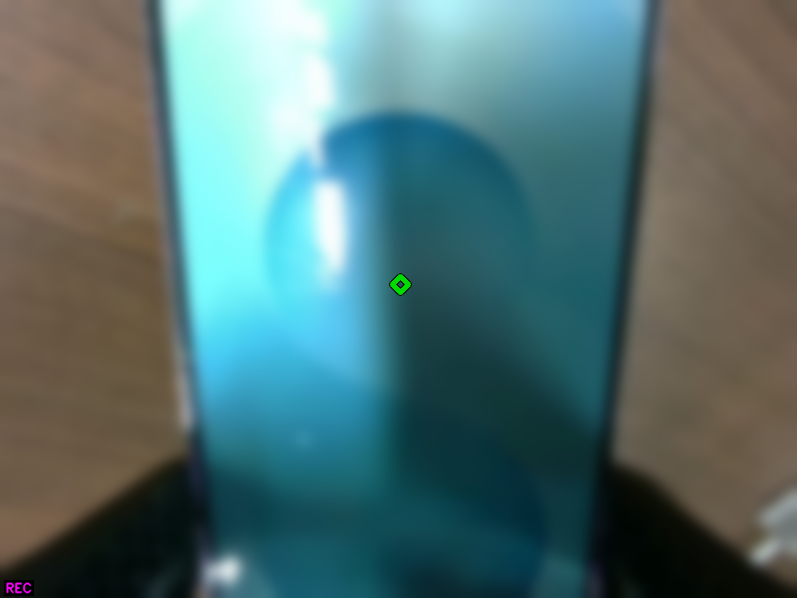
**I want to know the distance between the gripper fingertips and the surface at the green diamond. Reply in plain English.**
Distance is 38mm.

